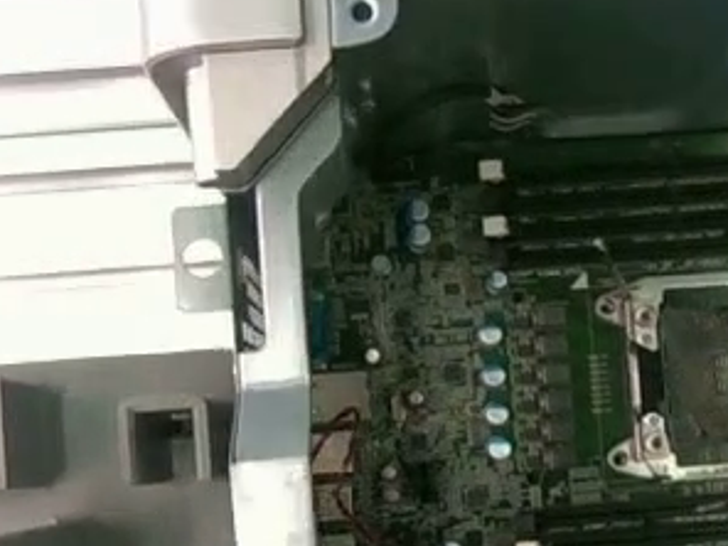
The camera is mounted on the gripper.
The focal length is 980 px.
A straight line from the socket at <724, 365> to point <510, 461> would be 0.087 m long.
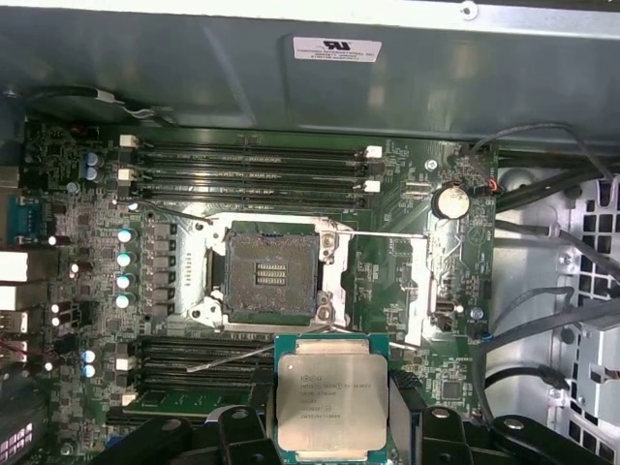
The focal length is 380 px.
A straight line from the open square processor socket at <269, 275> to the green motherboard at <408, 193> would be 0.104 m long.
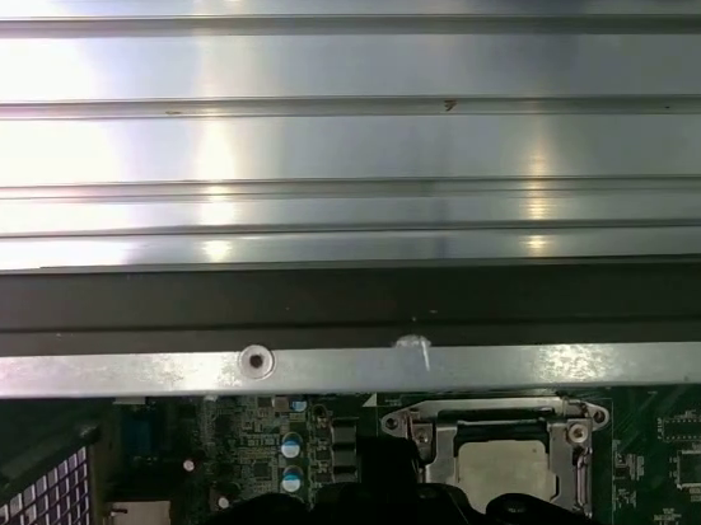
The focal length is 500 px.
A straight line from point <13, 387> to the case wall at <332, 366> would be 0.048 m long.
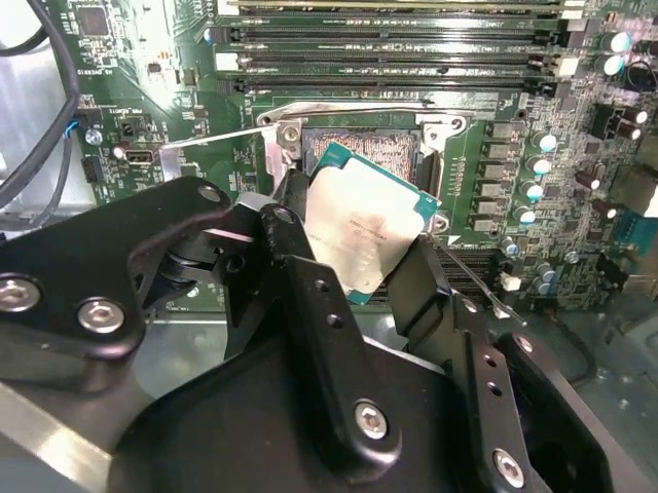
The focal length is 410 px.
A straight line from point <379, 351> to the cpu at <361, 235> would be 0.063 m long.
